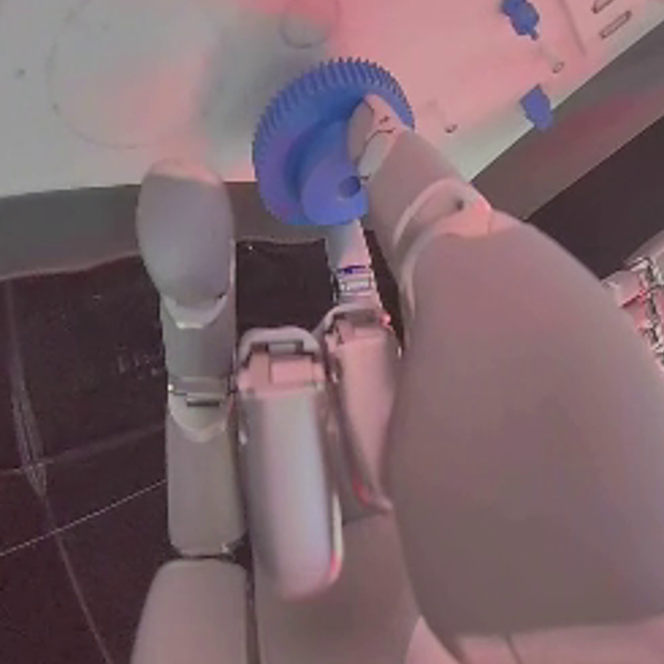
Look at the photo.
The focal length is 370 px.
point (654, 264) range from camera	0.17 metres.
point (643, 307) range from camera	0.18 metres.
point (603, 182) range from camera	0.55 metres.
